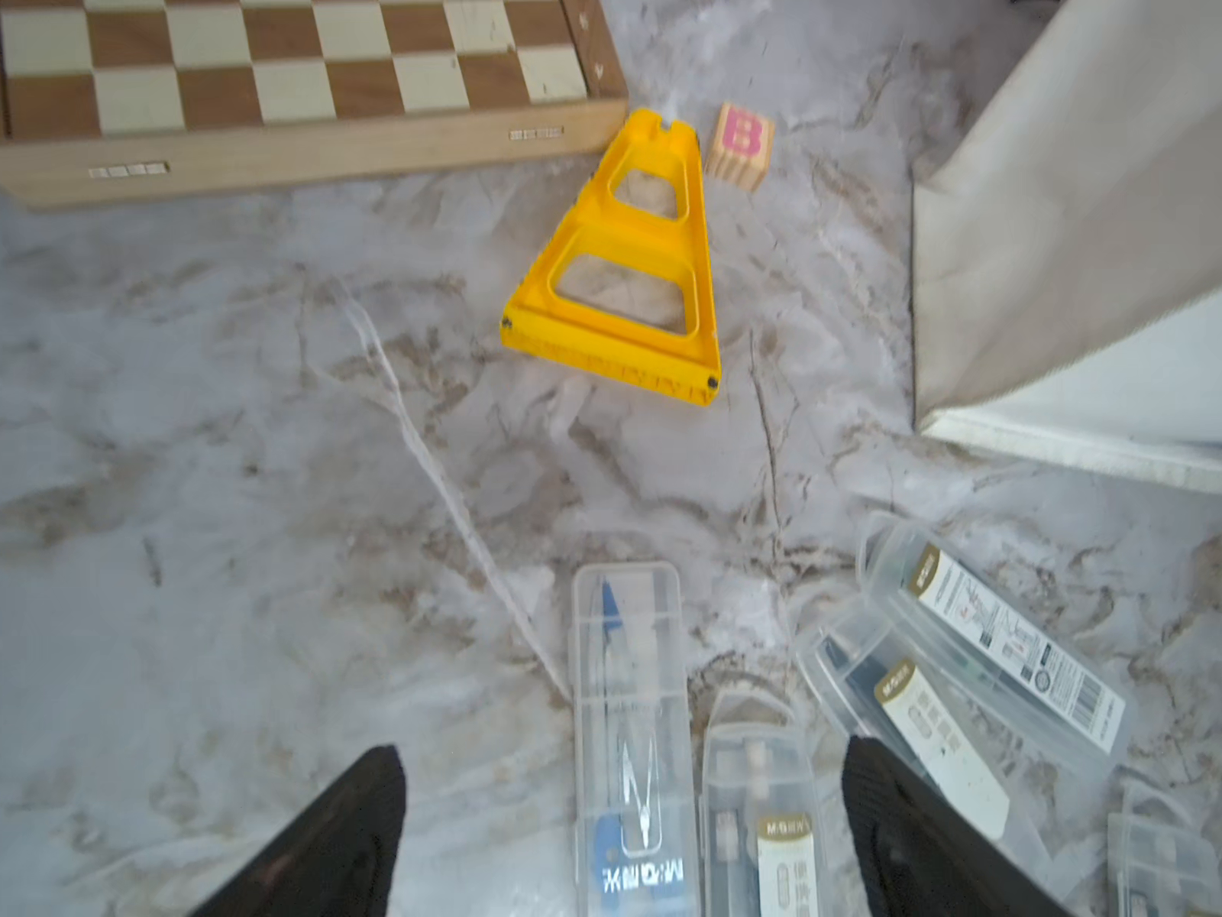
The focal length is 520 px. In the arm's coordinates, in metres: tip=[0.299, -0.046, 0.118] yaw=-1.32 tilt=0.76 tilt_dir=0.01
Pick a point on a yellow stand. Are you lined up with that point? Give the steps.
Yellow stand: at (558, 329)
Going straight down, the gripper lands at: (567, 694)
Gap right in the picture ≈ -0.009 m
Gap up in the picture ≈ 0.135 m
Picture right, in the arm's axes = (cos(yaw), sin(yaw)) = (cos(-1.32), sin(-1.32)) = (0.248, -0.969)
Picture up, in the arm's axes = (-sin(yaw), cos(yaw)) = (0.969, 0.248)
Move = gap right × picture right + gap up × picture up = -0.009 × (0.248, -0.969) + 0.135 × (0.969, 0.248) = (0.129, 0.042) m
New position = tip + move = (0.299, -0.046) + (0.129, 0.042) = (0.428, -0.004) m
Distance to move = √(0.129² + 0.042²) = 0.136 m
Lined up (within 0.02 m)? 0.136 ≥ 0.02, so no
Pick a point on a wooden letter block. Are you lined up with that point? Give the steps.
Wooden letter block: at (741, 144)
Going straight down, the gripper lands at: (567, 694)
Gap right in the picture ≈ 0.081 m
Gap up in the picture ≈ 0.244 m
Picture right, in the arm's axes = (cos(yaw), sin(yaw)) = (cos(-1.32), sin(-1.32)) = (0.248, -0.969)
Picture up, in the arm's axes = (-sin(yaw), cos(yaw)) = (0.969, 0.248)
Move = gap right × picture right + gap up × picture up = 0.081 × (0.248, -0.969) + 0.244 × (0.969, 0.248) = (0.257, -0.018) m
New position = tip + move = (0.299, -0.046) + (0.257, -0.018) = (0.556, -0.064) m
Distance to move = √(0.257² + (-0.018)²) = 0.258 m
Lined up (within 0.02 m)? 0.258 ≥ 0.02, so no
